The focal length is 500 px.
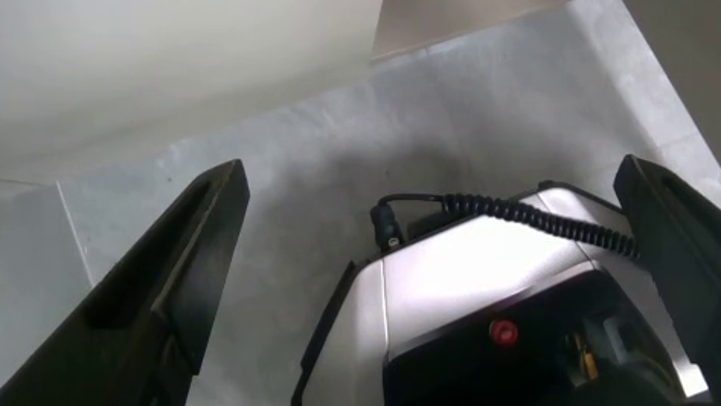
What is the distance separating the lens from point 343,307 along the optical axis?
49.9cm

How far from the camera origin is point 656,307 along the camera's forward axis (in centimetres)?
50.8

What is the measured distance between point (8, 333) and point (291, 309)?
0.324 metres

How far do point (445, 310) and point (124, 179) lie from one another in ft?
1.580

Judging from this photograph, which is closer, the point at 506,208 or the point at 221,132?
the point at 506,208

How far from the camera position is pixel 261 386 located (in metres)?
0.718

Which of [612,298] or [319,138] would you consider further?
[319,138]

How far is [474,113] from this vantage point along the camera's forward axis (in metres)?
0.767

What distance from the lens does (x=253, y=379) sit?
71.6 cm

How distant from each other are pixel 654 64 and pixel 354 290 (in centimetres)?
66.1

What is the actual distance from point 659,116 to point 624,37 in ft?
0.476

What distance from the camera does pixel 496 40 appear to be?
0.780m

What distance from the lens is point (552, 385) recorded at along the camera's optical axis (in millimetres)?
545

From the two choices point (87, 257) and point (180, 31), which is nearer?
point (180, 31)

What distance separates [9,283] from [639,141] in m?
0.881

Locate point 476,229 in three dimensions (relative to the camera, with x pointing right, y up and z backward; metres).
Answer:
(0.118, -0.027, -0.498)

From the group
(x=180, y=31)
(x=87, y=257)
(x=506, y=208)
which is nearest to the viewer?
(x=180, y=31)

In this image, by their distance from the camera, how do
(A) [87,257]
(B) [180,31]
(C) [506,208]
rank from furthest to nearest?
(A) [87,257], (C) [506,208], (B) [180,31]

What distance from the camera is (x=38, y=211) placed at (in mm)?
643

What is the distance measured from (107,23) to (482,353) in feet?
1.399

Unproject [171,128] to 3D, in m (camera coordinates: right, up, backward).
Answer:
(-0.214, 0.084, -0.582)

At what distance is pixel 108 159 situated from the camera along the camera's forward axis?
0.617 metres

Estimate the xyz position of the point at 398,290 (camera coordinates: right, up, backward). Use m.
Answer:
(0.038, -0.087, -0.496)
